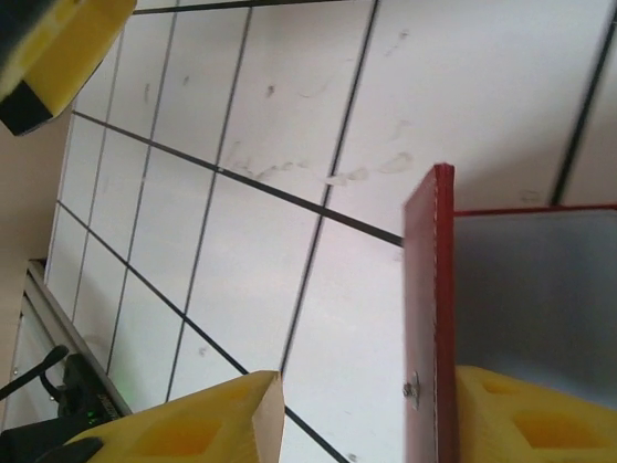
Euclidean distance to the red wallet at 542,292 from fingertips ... 75 mm
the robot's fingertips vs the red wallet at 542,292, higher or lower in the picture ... lower
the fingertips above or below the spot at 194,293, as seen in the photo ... below
